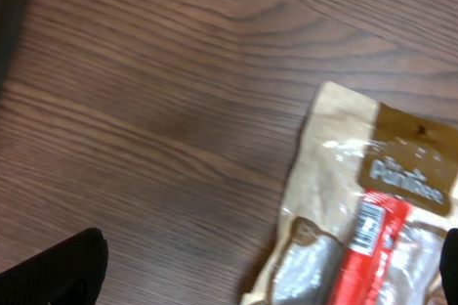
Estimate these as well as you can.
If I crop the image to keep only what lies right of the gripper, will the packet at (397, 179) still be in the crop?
Yes
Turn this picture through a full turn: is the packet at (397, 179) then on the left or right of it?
Right
